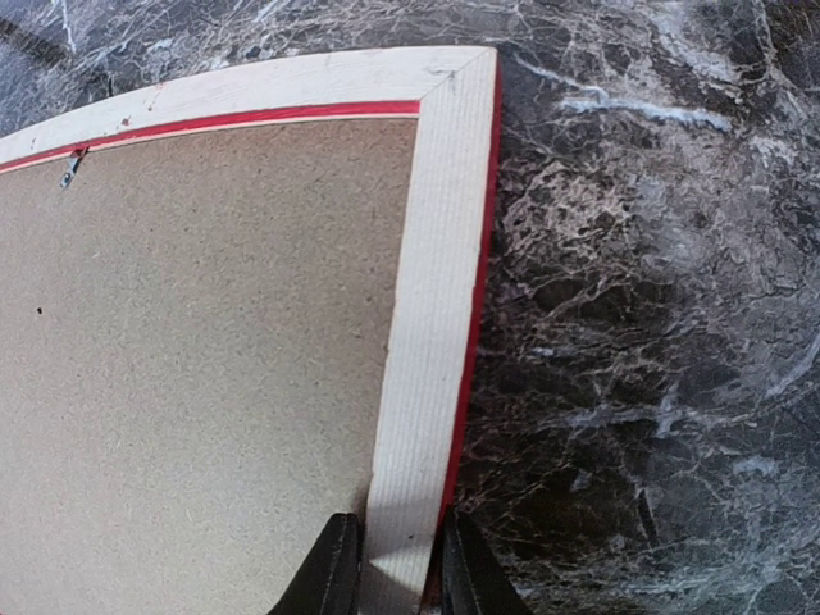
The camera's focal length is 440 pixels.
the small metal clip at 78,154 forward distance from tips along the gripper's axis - 8.3 cm
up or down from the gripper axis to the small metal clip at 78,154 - up
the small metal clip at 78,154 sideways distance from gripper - 12.5 cm to the left
